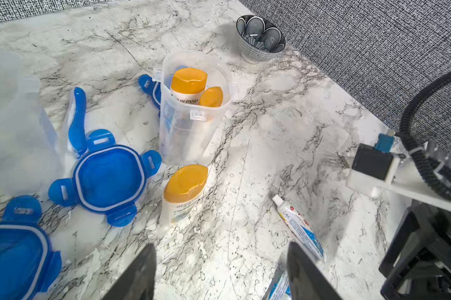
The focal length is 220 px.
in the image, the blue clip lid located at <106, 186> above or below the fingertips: above
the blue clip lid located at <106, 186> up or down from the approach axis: down
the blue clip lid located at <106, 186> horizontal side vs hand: left
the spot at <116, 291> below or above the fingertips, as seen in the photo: below
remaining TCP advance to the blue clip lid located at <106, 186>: 14.7 centimeters
